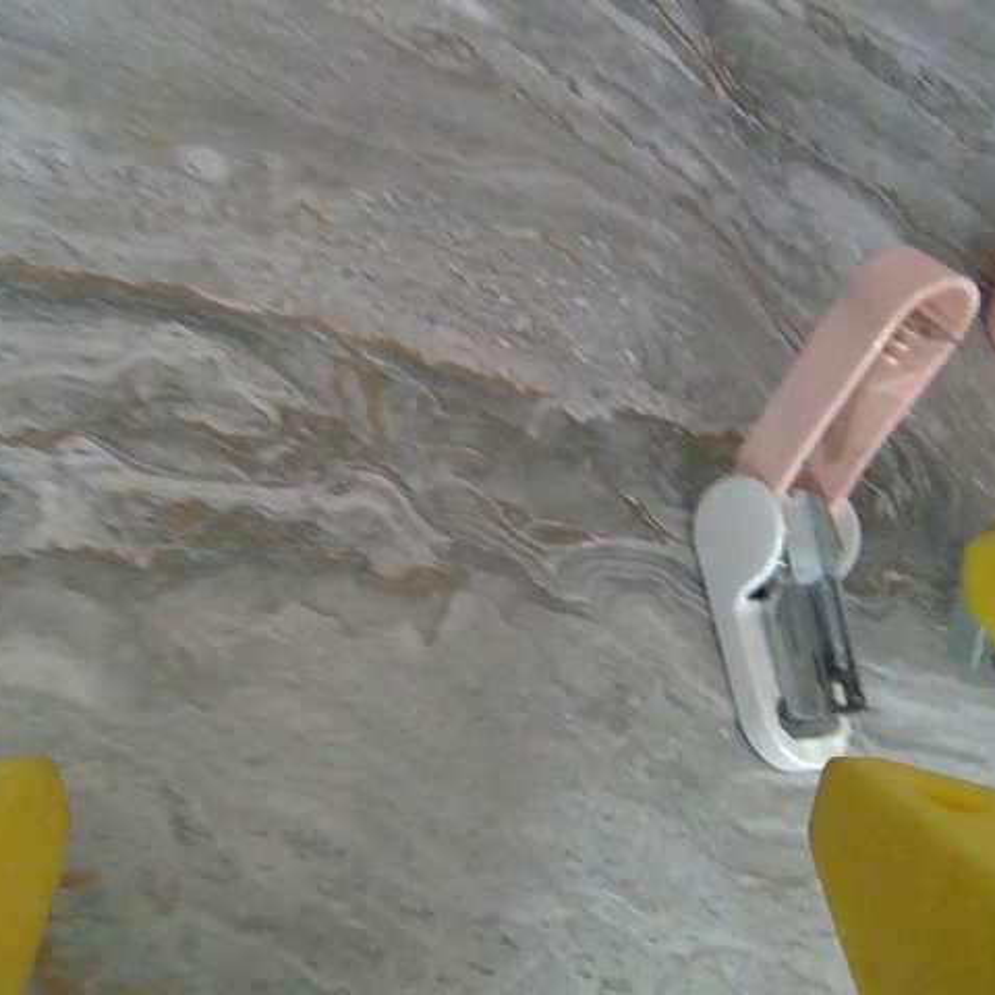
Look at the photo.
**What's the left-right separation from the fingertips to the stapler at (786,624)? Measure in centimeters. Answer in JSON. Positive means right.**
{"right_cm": 7.8}

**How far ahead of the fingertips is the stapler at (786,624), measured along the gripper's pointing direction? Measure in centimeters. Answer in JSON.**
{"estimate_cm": 8.4}

